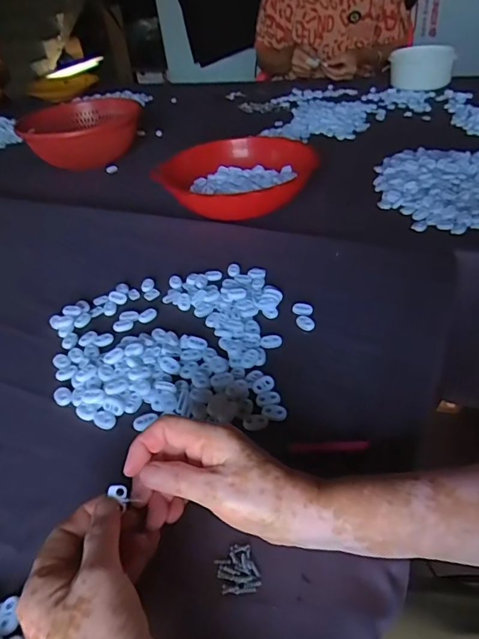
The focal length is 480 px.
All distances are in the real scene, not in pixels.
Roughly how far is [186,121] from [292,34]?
1.352ft

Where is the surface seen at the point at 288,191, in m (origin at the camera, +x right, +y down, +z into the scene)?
(0.070, -0.184, 0.693)

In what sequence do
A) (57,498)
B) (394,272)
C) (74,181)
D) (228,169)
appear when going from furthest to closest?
(74,181) → (228,169) → (394,272) → (57,498)

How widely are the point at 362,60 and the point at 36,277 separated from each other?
3.727ft

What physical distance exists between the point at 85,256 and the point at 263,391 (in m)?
0.391

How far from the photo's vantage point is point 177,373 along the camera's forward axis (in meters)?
0.479

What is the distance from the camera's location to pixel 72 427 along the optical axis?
438 mm

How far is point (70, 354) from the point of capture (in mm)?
514

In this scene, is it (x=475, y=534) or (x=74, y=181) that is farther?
(x=74, y=181)

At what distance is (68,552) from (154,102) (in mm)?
1403

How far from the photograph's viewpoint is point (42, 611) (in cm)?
25.2

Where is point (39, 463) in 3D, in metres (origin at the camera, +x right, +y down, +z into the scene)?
(-0.171, 0.123, 0.410)

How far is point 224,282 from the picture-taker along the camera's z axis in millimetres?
597

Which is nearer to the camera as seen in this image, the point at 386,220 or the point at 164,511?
the point at 164,511

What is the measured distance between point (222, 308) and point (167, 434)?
24.4 cm

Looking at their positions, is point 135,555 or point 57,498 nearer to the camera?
point 135,555

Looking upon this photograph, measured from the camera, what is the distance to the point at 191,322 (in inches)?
21.65

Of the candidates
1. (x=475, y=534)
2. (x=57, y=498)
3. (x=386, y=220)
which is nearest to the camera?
(x=475, y=534)

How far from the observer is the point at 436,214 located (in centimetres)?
68.7

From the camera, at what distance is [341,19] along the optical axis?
4.327ft

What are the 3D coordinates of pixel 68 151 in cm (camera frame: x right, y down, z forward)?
(-33.7, -33.2, 95.0)

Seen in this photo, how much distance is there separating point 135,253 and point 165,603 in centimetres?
48.1

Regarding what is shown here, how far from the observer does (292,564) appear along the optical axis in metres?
0.327
